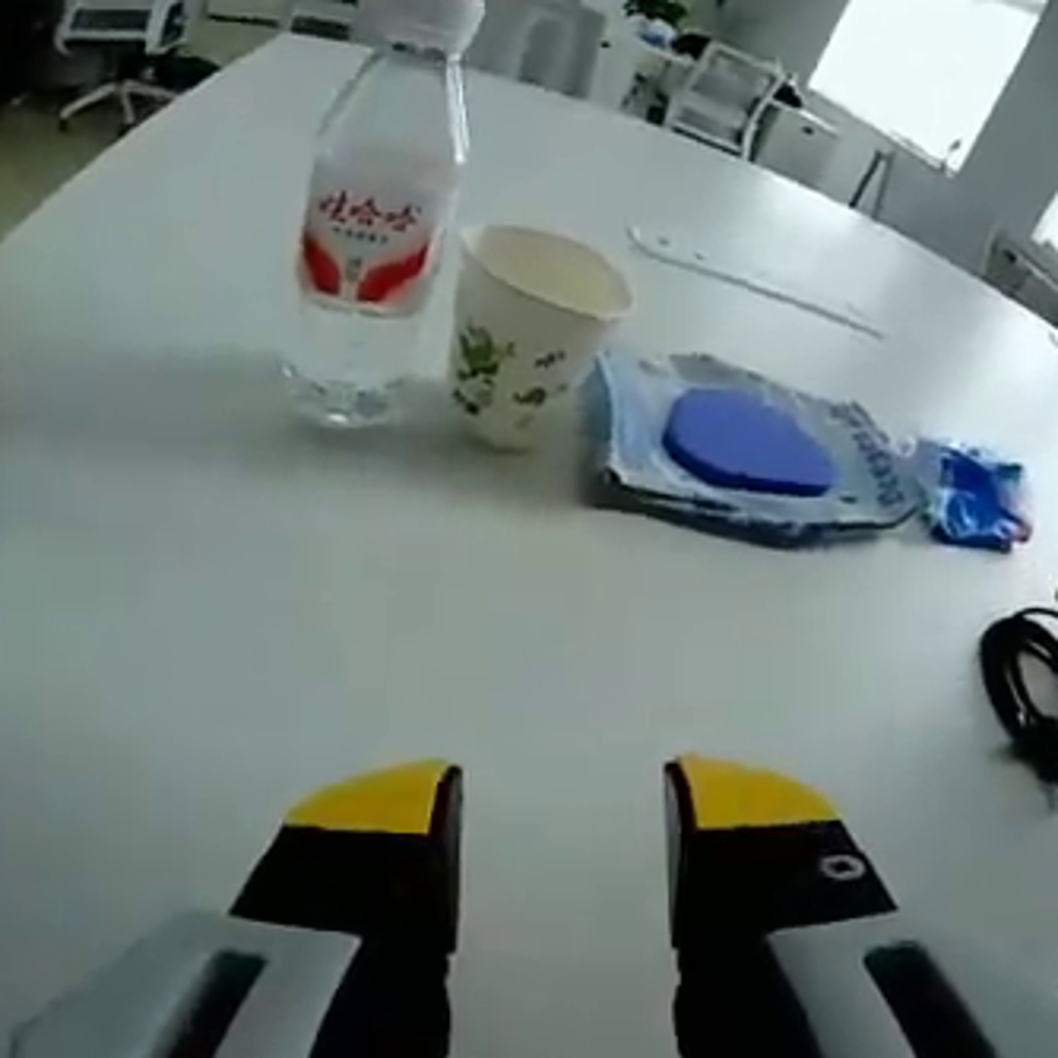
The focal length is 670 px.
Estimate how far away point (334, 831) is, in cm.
8.2
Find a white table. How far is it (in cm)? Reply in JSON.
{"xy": [102, 574], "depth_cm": 18.1}
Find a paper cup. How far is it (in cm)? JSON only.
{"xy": [533, 334], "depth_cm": 24.7}
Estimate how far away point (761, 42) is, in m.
4.327
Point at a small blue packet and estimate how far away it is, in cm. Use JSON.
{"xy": [974, 492], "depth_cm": 42.4}
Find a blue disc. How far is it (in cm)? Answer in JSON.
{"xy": [745, 445], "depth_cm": 34.2}
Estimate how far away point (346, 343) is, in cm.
23.9
